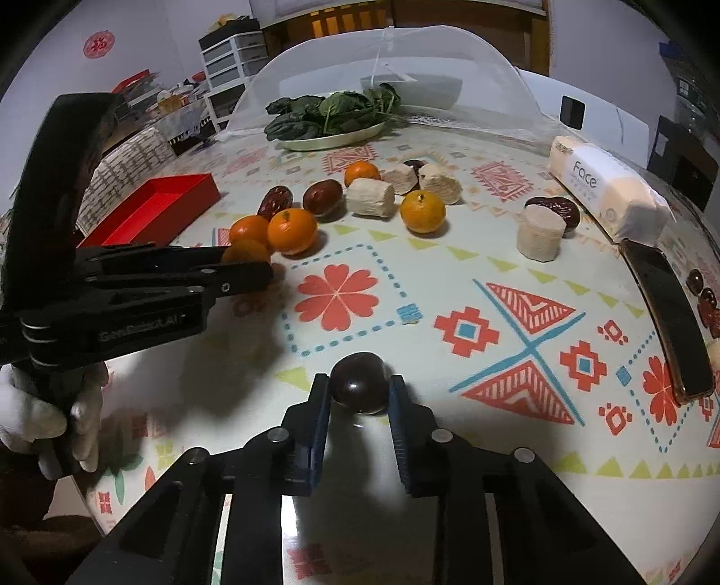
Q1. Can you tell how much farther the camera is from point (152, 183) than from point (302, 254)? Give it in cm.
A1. It's 15.5 cm deeper.

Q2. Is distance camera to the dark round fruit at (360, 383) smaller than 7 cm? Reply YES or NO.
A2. NO

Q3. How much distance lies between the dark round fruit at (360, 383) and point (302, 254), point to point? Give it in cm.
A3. Roughly 12.1 cm.

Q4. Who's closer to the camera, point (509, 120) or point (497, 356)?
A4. Should be point (497, 356).

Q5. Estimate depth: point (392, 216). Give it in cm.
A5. Depth: 21.6 cm.

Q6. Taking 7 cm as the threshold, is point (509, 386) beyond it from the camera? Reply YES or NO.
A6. YES

